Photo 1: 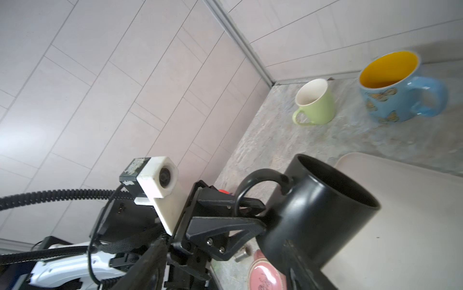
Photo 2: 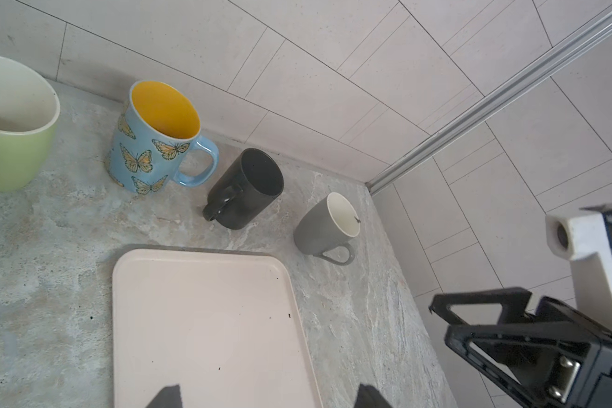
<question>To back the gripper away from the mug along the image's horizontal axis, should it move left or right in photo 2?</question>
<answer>right</answer>
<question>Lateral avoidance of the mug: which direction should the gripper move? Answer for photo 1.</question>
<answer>left</answer>
